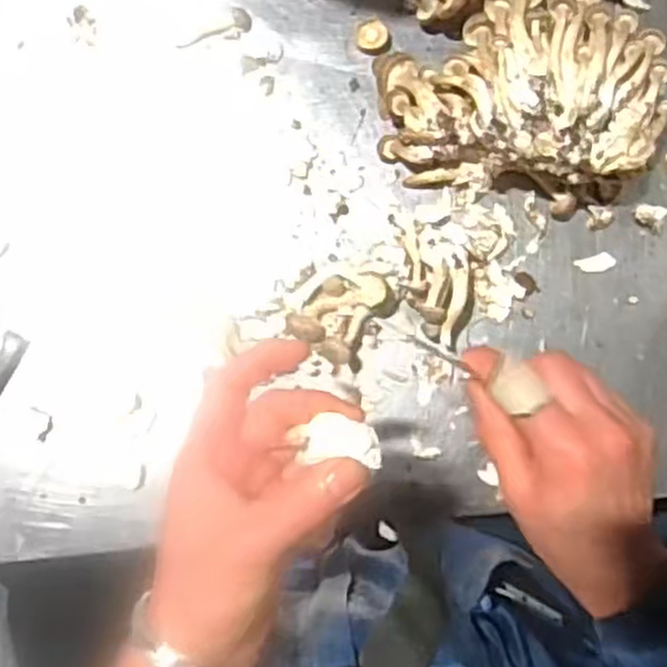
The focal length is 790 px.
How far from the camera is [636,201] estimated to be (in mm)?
654

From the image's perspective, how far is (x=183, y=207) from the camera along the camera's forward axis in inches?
25.22

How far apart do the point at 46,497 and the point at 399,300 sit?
0.311 metres

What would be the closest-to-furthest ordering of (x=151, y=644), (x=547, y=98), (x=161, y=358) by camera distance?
(x=151, y=644)
(x=547, y=98)
(x=161, y=358)

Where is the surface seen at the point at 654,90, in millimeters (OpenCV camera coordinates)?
(249, -188, 591)

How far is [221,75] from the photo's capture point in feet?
2.129

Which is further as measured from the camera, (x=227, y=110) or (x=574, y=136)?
(x=227, y=110)

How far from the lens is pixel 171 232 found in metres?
0.639

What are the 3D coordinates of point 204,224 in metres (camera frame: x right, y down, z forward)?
(-0.102, -0.088, 0.638)

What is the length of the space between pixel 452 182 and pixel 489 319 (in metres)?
0.117

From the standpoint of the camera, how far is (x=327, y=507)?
1.092ft

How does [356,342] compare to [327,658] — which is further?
[356,342]

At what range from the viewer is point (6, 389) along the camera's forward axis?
2.051 feet

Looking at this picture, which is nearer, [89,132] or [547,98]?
[547,98]

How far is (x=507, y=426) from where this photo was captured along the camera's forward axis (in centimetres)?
39.6

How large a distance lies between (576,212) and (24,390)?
462mm

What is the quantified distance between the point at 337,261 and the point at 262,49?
190mm

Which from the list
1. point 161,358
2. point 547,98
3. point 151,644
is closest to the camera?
point 151,644

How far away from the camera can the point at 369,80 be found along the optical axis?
647 mm

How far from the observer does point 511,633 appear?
0.449 metres

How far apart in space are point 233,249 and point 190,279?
0.135 ft

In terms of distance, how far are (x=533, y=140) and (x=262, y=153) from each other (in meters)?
0.218

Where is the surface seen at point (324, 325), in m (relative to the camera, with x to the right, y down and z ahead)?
(-0.006, -0.007, 0.621)
